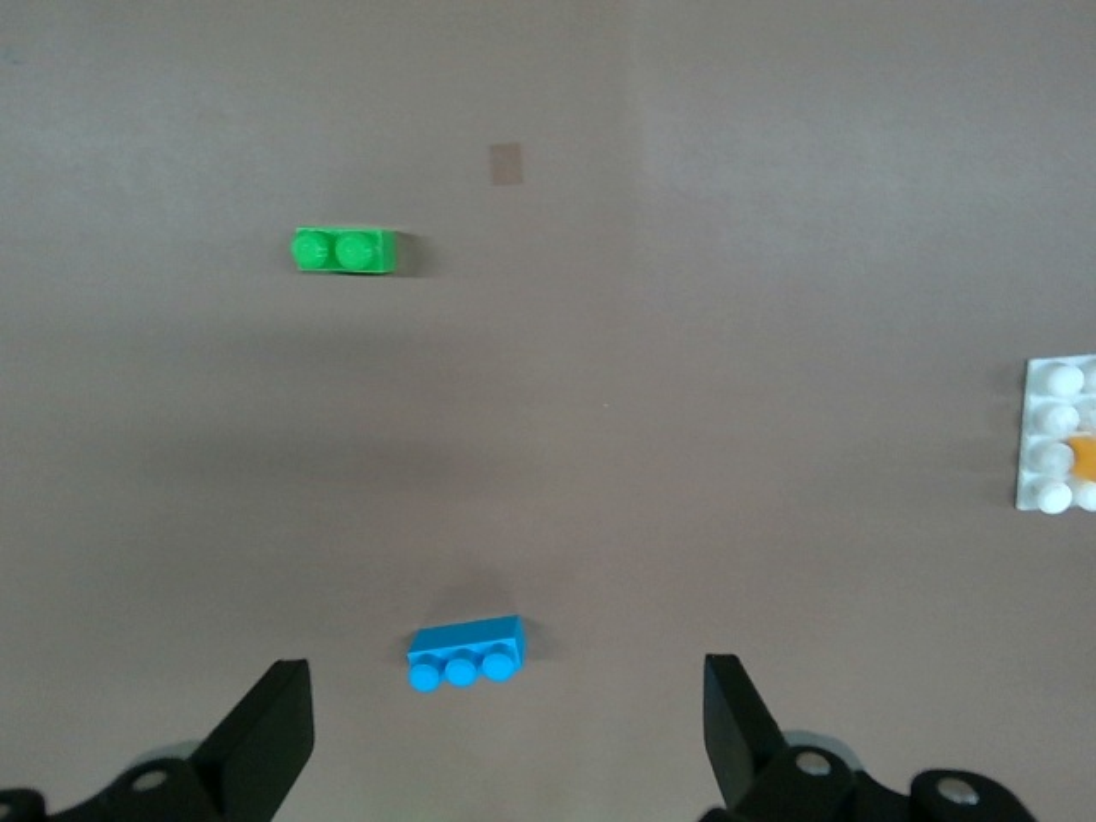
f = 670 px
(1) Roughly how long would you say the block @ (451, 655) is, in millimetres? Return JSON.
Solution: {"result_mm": 98}
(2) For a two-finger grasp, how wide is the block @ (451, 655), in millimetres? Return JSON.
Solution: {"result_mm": 53}
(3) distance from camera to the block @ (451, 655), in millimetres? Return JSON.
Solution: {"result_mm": 558}
